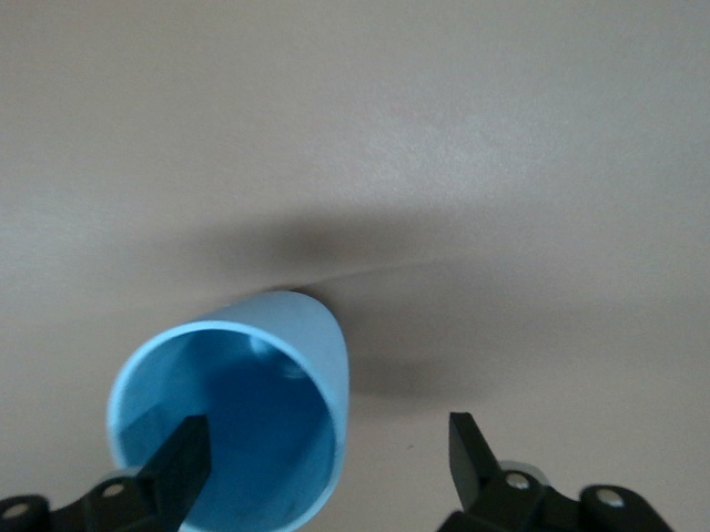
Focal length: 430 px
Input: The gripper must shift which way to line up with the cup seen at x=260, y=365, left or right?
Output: Going by the photo, left.
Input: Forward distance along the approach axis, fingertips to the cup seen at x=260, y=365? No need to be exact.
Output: Around 8 centimeters to go.
